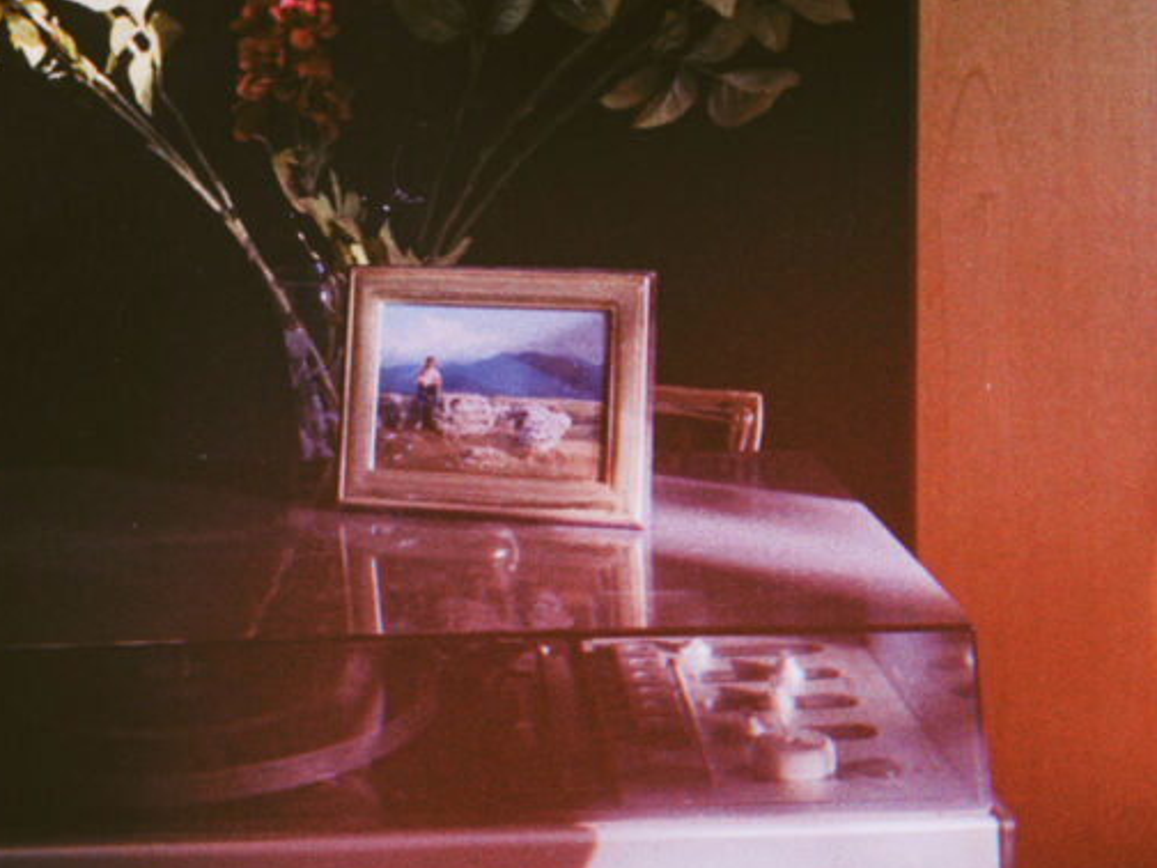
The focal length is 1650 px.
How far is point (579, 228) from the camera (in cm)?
110.8
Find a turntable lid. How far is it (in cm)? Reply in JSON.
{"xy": [373, 570], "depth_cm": 81.9}
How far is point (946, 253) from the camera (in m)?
0.943
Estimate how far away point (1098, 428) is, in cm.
94.8
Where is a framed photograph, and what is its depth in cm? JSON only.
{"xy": [499, 393], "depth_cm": 87.6}
